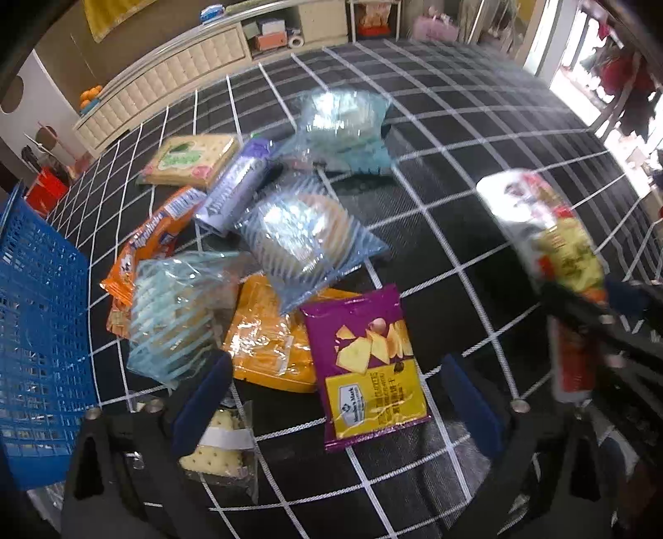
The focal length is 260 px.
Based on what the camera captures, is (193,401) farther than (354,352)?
No

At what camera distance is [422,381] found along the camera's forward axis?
123mm

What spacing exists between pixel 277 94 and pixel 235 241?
190 millimetres

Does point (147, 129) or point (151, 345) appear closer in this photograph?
point (151, 345)

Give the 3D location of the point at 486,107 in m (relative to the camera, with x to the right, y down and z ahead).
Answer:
(0.169, -0.192, 0.199)

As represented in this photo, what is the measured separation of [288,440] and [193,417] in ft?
0.226

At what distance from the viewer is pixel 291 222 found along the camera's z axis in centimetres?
13.7

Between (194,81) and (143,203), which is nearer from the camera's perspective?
(143,203)

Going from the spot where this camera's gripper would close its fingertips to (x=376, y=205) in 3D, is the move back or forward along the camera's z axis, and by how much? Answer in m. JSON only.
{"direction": "forward", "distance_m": 0.031}

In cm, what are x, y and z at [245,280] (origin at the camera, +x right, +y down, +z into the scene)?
(-5.4, 0.2, 14.8)

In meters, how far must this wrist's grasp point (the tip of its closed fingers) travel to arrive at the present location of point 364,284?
0.038

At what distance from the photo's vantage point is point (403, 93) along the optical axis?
0.683ft

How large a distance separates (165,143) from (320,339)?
0.257 m

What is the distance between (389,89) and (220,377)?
288 millimetres

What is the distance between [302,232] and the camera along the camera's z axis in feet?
0.441

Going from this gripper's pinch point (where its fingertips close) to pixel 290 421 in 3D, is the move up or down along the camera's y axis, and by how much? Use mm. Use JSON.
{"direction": "down", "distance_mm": 43}

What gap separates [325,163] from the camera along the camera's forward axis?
168 mm

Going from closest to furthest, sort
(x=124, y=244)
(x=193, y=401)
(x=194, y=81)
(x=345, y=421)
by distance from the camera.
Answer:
(x=193, y=401) → (x=345, y=421) → (x=124, y=244) → (x=194, y=81)

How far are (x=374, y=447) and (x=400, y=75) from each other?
1.157 ft

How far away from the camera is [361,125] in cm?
15.0

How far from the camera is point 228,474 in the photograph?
0.099 metres

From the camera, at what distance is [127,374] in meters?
0.134

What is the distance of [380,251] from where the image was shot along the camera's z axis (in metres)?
0.142

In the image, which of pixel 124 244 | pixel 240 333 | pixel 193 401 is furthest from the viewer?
pixel 124 244

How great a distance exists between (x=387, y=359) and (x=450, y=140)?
7.31 inches

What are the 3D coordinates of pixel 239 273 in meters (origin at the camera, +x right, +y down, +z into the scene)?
(-0.056, -0.003, 0.140)

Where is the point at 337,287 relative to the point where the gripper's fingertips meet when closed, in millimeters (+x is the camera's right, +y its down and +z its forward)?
(2, -29, 14)
